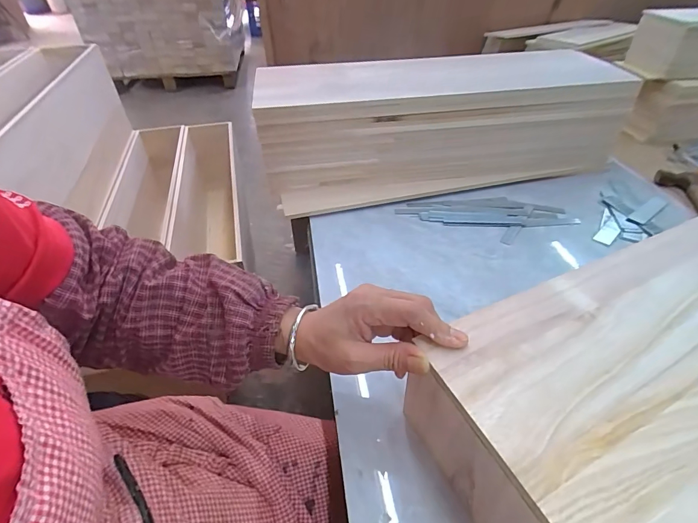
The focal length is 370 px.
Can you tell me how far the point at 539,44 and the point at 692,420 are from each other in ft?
2.937

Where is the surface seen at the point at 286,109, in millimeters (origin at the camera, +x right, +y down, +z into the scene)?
(-90, -217, 533)

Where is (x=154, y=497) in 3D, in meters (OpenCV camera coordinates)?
(-0.159, 0.193, 0.305)

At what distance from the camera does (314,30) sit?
2.934 ft

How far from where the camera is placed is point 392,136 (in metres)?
0.581

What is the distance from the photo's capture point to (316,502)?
1.268ft

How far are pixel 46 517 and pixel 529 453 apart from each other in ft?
0.788

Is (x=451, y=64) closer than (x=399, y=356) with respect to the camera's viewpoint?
No

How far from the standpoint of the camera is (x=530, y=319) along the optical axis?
0.291 metres

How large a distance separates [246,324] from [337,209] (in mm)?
335

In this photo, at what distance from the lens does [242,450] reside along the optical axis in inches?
14.90

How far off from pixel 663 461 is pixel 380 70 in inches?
25.25

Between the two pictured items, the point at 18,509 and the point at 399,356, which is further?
the point at 399,356

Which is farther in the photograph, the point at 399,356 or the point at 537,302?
the point at 537,302

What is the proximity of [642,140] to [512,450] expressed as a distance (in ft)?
2.793

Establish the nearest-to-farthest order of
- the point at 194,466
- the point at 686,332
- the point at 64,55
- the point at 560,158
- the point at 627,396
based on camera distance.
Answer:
the point at 627,396
the point at 686,332
the point at 194,466
the point at 560,158
the point at 64,55

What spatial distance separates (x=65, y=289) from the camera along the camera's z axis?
26.6 cm

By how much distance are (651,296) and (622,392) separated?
111 mm

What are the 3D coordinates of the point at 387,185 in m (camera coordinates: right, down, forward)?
(0.065, -0.128, 0.632)

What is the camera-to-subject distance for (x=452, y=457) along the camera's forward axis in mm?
283

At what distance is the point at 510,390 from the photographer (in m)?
0.247

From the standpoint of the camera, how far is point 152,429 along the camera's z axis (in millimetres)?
368

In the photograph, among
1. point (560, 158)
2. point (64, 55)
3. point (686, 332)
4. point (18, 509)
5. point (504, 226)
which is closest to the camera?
point (18, 509)
